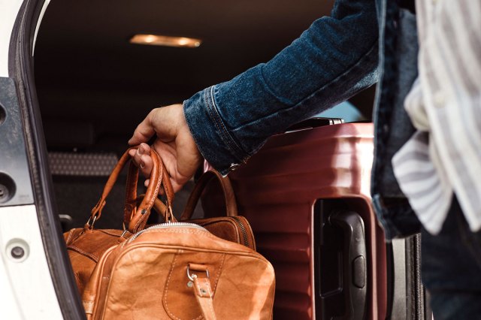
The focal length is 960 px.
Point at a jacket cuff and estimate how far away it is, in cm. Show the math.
Location: (212, 132)
Endpoints: (193, 95), (231, 170)
Span in the image = √((231 - 193)² + (170 - 95)²) = 84 px
Real span ≈ 12.4 cm
Distance = focal length × real span / span in the image = 960 × 12.4 / 84 = 141.7 cm
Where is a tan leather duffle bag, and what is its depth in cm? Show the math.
Location: (167, 255)
Endpoints: (66, 240), (273, 275)
Span in the image = √((273 - 66)² + (275 - 240)²) = 210 px
Real span ≈ 29.1 cm
Distance = focal length × real span / span in the image = 960 × 29.1 / 210 = 133.0 cm
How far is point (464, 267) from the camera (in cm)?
103.3
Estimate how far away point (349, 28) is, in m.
1.304
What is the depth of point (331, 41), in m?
1.319
